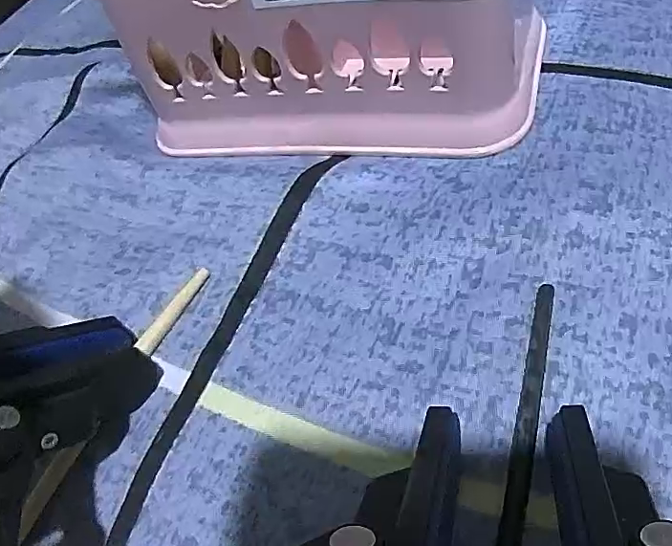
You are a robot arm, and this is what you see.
camera depth of the spot at pixel (413, 417): 13.0 centimetres
lens-to-spot at pixel (245, 186) distance: 19.2 centimetres
measured depth of the spot at pixel (475, 73): 16.1 centimetres
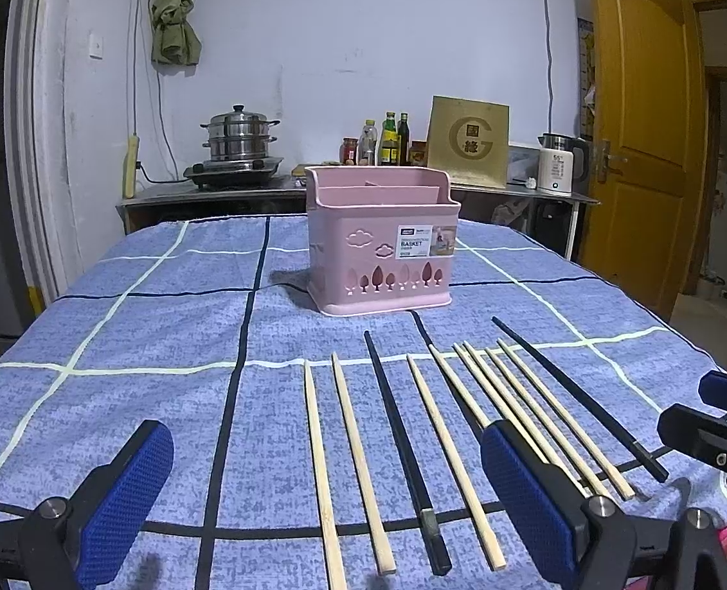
camera depth of the spot at pixel (540, 232): 174.6 centimetres
lens-to-spot at pixel (142, 77) distance: 123.9 centimetres
measured depth of the spot at pixel (142, 91): 126.0 centimetres
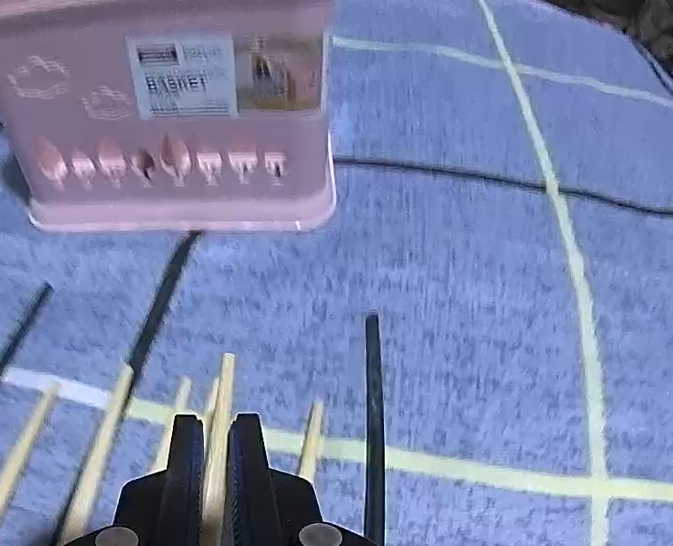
camera depth of the spot at pixel (232, 147): 21.1 centimetres
lens-to-spot at pixel (136, 120) distance: 19.7 centimetres
measured depth of the spot at pixel (340, 279): 21.4 centimetres
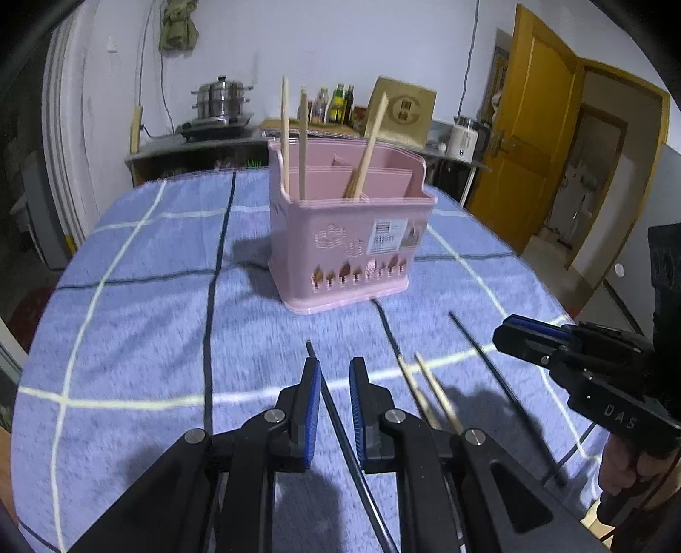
camera depth of the spot at pixel (473, 437): 6.3 centimetres
lens-to-spot at pixel (344, 521) distance: 12.1 centimetres
measured depth of the spot at pixel (455, 447): 6.4 centimetres
